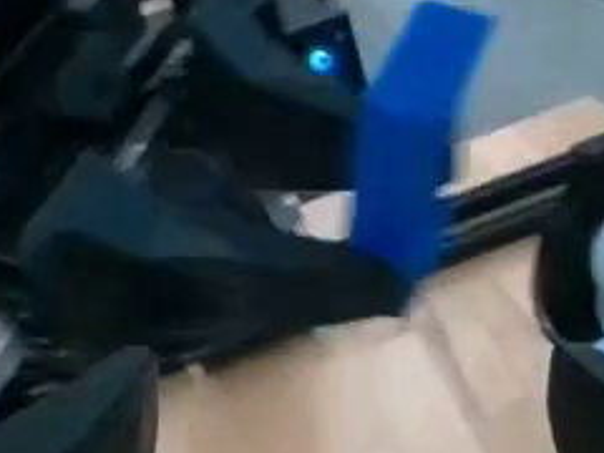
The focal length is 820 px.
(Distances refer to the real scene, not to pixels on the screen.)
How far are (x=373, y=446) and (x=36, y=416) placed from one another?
48.7 cm

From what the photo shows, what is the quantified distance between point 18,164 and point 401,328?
0.48 m

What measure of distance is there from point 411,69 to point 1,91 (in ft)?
0.33

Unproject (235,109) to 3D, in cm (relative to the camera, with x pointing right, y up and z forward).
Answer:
(-1.8, 3.1, 21.9)

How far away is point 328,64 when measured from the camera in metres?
2.60

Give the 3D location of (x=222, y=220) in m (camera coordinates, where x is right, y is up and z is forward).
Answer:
(-0.017, 0.001, 0.178)

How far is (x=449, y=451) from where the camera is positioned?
0.52m

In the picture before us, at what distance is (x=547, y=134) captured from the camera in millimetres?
814

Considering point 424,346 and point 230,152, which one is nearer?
point 230,152

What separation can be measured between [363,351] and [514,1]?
3.18m

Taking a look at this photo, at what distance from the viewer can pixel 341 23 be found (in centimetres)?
258.9

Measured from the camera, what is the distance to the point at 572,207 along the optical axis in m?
0.45

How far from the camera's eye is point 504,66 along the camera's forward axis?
3.01 m

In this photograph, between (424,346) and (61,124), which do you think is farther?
(424,346)

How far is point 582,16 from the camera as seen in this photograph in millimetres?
3155

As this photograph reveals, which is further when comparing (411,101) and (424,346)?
(424,346)

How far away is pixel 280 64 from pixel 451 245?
0.49 meters

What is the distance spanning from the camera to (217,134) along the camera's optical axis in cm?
23.1

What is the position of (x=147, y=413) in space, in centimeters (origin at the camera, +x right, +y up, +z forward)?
(-1.9, -2.3, 9.9)

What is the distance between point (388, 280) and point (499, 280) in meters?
0.50

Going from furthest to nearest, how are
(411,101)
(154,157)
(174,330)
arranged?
(154,157) → (174,330) → (411,101)

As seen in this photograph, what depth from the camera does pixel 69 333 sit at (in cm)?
18.1

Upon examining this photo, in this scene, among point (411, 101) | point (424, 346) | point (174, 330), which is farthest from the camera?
point (424, 346)
